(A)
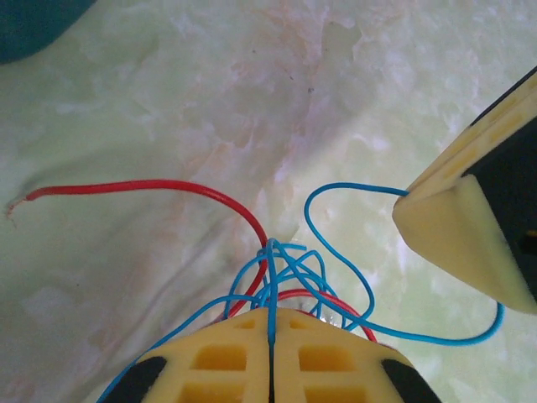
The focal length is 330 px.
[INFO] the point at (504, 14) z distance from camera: 32 centimeters
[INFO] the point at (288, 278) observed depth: 16 centimeters
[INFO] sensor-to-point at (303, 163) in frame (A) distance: 19 centimeters
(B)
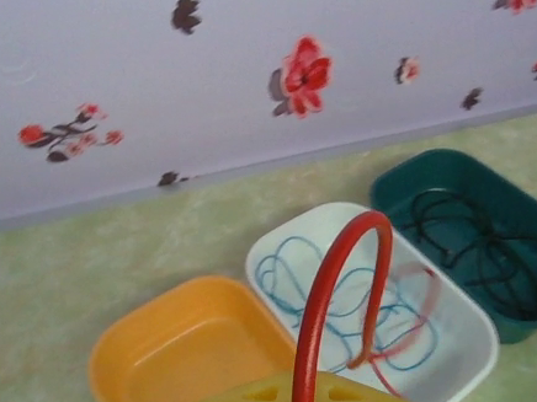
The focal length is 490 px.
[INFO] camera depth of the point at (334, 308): 53 centimeters
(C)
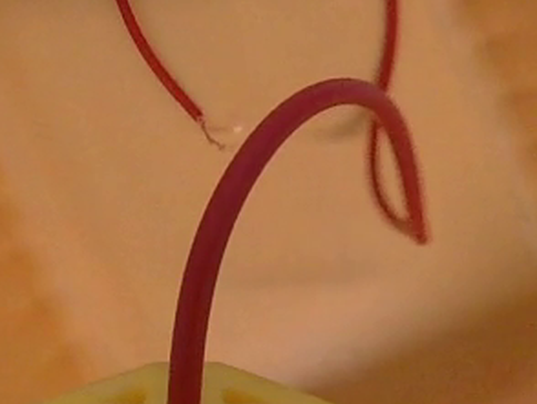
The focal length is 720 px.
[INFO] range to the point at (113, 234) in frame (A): 15 centimeters
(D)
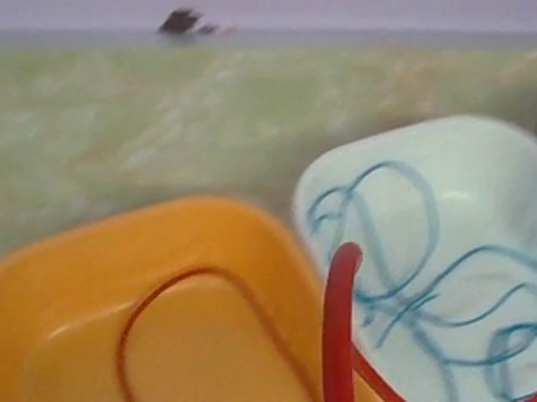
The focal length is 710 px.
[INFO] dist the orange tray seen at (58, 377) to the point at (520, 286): 27 centimeters
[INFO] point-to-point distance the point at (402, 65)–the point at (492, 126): 14 centimeters
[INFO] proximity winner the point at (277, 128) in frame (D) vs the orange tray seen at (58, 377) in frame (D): The orange tray seen at (58, 377) in frame (D)
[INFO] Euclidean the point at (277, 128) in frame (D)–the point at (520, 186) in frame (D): 17 centimeters
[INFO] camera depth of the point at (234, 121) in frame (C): 21 centimeters
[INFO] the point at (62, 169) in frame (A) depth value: 15 centimeters
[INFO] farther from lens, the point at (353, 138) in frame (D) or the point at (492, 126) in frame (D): The point at (353, 138) in frame (D)
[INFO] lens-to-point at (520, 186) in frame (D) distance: 43 centimeters
